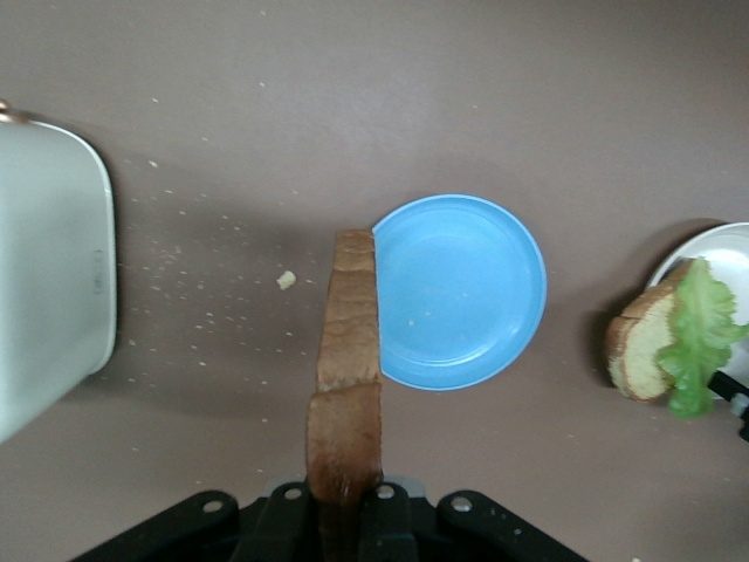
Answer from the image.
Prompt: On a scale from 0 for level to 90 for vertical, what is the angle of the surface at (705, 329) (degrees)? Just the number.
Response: 4

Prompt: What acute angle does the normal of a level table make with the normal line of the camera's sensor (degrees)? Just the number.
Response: 15

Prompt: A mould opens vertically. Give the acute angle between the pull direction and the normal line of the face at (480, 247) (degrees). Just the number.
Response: 4

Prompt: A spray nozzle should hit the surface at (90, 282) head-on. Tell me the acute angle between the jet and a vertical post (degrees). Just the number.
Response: 89

